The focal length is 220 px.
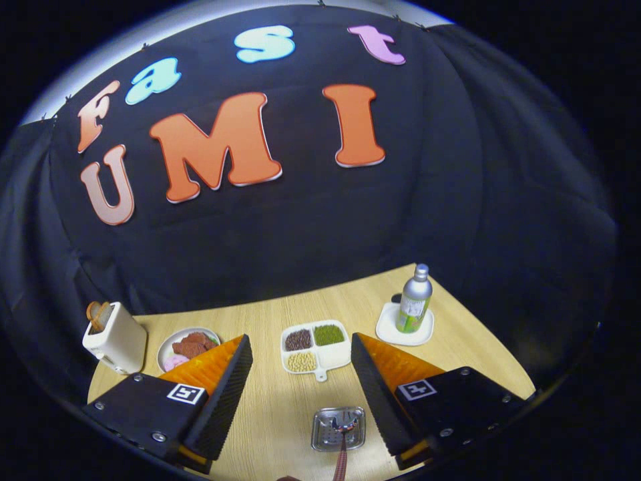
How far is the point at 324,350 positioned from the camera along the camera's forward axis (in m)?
0.419

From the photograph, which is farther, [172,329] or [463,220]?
[463,220]

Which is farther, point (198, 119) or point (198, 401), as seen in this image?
point (198, 119)

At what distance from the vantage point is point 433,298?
541mm

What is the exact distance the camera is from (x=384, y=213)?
2.157 ft

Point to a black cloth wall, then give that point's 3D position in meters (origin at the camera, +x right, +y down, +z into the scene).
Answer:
(268, 234), at (-0.154, -0.020, 0.634)

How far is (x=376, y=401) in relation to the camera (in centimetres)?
7.6

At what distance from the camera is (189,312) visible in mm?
602

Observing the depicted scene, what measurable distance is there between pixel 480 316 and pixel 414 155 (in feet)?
2.781

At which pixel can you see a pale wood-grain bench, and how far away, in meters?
(268,407), 0.290 meters

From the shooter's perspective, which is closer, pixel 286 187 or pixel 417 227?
pixel 286 187

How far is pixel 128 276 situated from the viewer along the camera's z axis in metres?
0.661

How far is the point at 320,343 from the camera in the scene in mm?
440

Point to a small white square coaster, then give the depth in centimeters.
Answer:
(408, 339), 42.2 centimeters

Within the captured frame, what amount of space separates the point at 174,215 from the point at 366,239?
609 mm

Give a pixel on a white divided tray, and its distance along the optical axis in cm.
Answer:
[314, 347], 42.8 cm

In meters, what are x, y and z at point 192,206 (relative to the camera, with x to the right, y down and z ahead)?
(-0.370, -0.120, 0.556)

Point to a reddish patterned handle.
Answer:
(342,454)

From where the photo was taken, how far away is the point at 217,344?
1.479 feet

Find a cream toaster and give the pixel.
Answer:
(115, 339)

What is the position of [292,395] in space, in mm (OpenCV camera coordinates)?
(-45, 343, 321)

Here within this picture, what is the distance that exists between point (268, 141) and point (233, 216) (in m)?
0.264

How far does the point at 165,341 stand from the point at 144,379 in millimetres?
572
